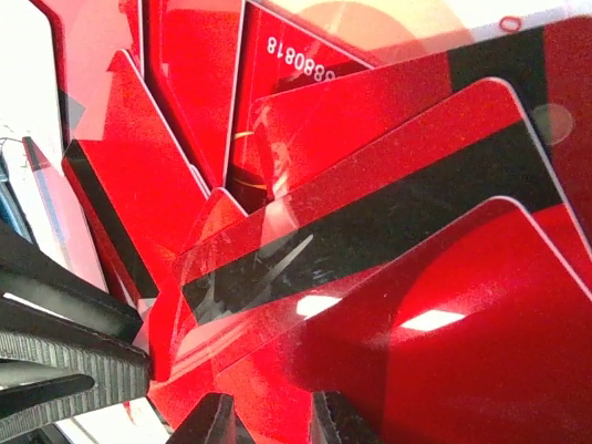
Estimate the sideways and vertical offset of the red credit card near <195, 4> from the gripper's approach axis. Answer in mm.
Left 17 mm and up 75 mm.

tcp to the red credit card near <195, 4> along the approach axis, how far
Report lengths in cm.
Roughly 2.7 cm.

